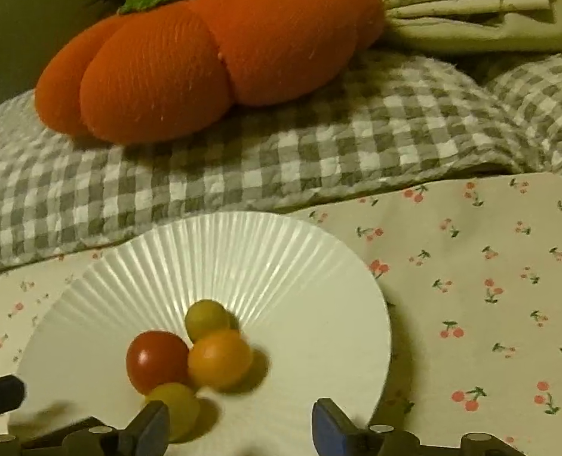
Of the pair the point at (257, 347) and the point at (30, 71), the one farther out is the point at (30, 71).
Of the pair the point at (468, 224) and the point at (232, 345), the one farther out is the point at (468, 224).
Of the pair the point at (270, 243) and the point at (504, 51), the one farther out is the point at (504, 51).
